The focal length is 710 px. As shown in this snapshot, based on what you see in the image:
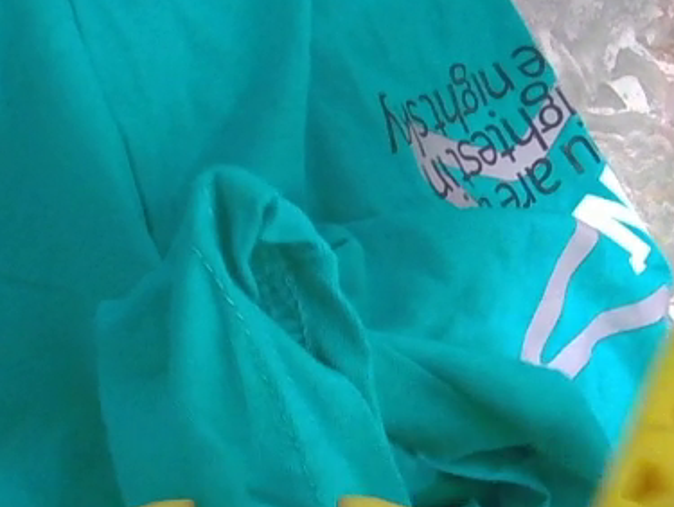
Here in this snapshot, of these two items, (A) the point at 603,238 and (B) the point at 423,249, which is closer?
(B) the point at 423,249

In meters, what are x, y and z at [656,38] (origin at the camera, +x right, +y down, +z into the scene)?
(0.171, -0.115, 0.403)

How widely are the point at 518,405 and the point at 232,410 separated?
9.2 cm

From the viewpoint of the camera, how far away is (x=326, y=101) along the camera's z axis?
0.687 feet

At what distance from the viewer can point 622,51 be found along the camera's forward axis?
37.1cm

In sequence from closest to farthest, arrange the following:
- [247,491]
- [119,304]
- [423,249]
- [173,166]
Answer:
1. [247,491]
2. [119,304]
3. [173,166]
4. [423,249]

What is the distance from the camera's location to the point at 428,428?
0.181 meters

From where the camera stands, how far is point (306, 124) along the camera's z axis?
0.200 meters

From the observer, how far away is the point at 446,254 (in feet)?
0.649

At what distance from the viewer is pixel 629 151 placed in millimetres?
355

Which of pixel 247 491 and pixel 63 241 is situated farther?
pixel 63 241

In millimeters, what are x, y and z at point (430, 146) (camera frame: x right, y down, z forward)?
(31, -36, 245)

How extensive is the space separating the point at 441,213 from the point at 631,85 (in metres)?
0.212

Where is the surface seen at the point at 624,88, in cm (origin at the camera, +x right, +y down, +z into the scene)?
(13.9, -8.0, 36.4)

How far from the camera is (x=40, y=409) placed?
0.141 m

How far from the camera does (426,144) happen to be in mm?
243

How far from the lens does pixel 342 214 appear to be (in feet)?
0.667

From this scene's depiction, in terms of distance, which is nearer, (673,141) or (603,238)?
(603,238)

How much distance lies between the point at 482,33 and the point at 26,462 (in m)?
0.230

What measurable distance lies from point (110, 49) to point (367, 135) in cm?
8.2

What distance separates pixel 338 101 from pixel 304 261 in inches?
3.06

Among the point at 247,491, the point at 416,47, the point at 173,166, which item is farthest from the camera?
the point at 416,47

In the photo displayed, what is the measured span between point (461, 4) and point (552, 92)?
0.165 ft
